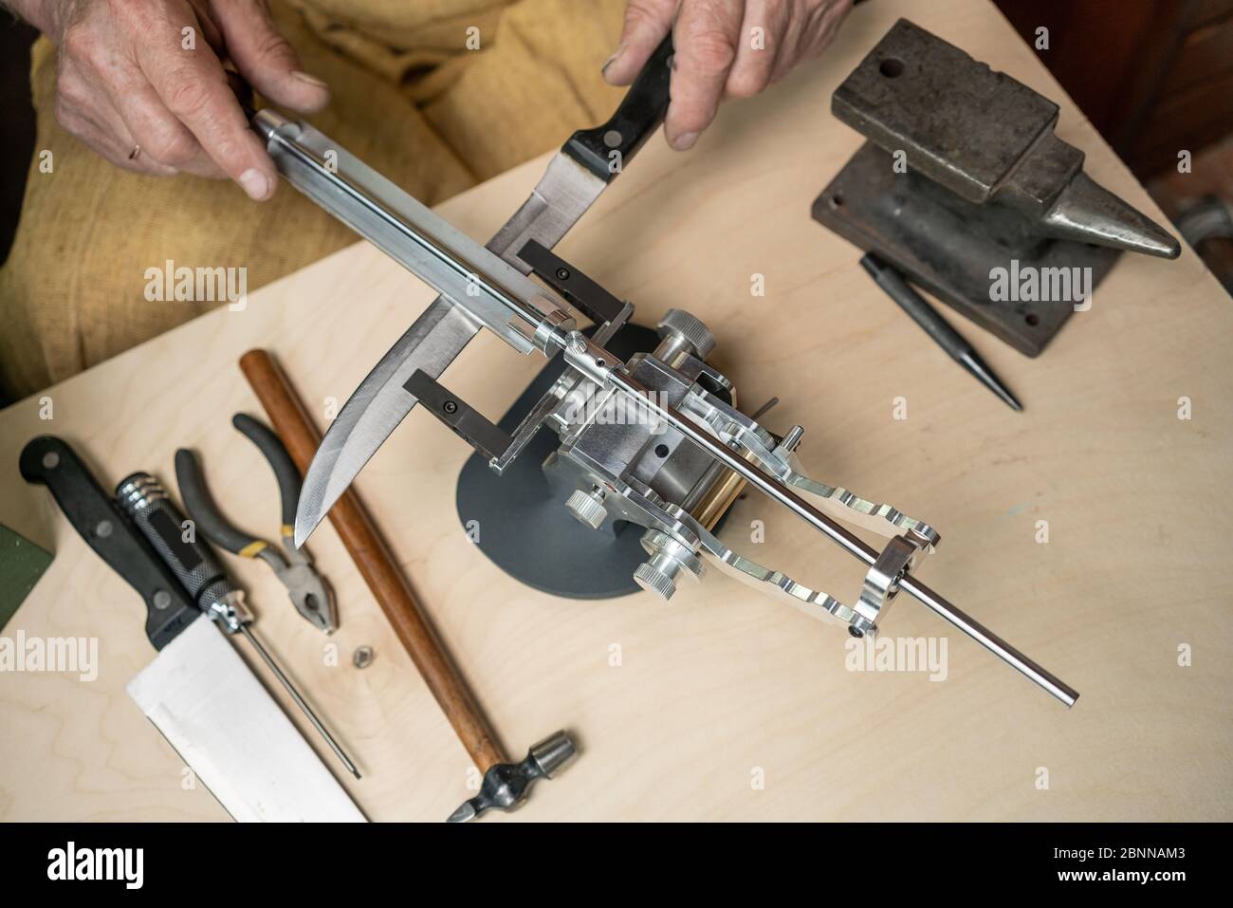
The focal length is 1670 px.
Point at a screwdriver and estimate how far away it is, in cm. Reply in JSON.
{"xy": [205, 579], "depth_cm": 85.3}
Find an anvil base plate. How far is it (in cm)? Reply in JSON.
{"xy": [953, 246], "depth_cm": 87.7}
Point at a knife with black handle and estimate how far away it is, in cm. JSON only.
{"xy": [445, 312], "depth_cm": 80.3}
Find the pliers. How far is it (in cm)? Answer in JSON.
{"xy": [249, 545], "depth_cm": 86.3}
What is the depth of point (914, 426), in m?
0.85
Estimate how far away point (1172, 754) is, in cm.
78.8
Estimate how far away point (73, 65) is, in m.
0.88
